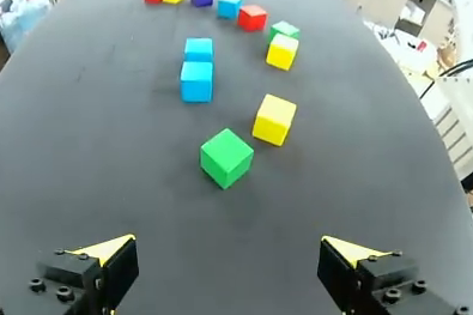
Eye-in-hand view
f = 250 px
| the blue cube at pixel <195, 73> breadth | 3 centimeters |
